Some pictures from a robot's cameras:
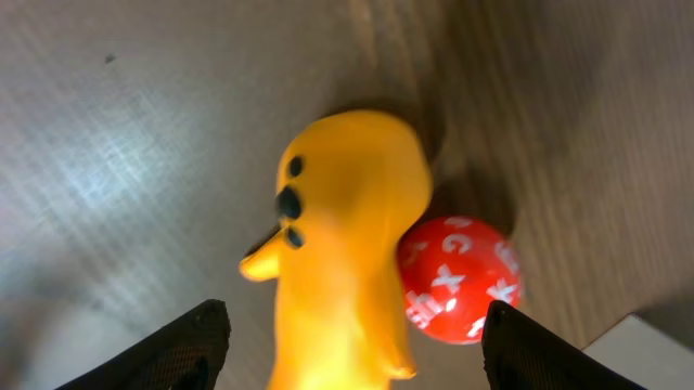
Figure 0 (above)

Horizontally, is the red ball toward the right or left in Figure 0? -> right
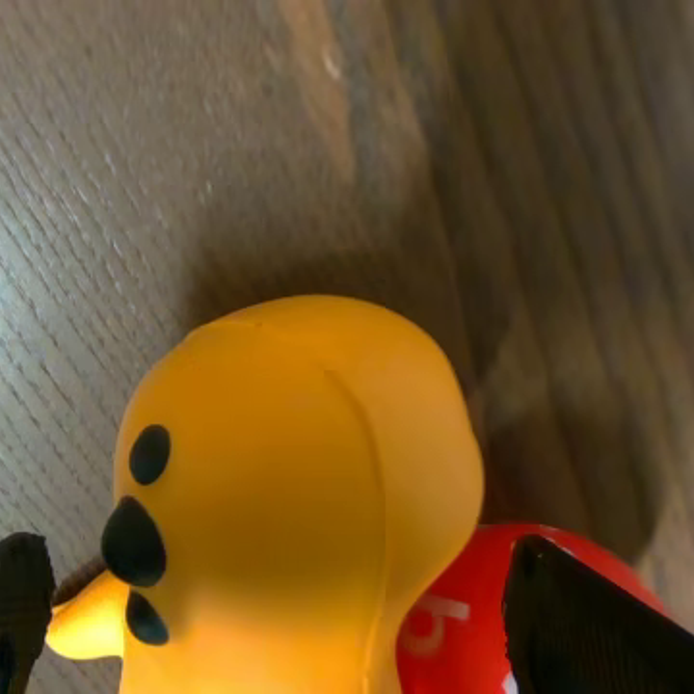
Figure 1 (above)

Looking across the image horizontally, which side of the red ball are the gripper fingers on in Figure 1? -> left
